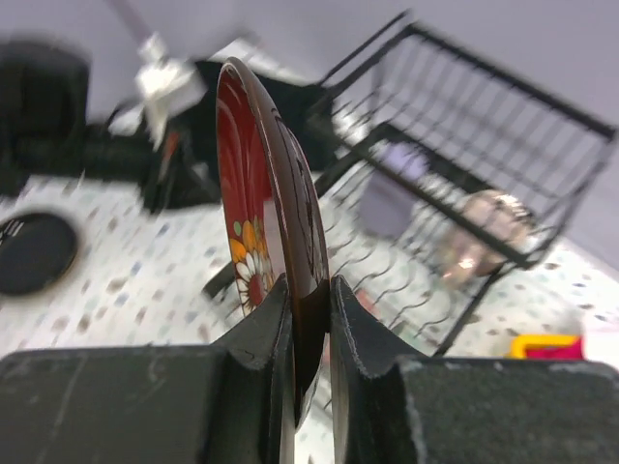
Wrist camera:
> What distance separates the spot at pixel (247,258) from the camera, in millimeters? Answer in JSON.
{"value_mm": 237}
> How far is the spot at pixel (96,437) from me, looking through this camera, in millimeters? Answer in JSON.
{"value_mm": 30}
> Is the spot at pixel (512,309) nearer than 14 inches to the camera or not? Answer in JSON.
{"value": false}
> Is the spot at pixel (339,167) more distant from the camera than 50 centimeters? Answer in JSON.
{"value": true}
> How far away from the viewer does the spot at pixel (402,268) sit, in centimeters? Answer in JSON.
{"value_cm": 58.7}
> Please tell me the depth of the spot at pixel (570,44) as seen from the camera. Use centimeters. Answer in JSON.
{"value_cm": 43.1}
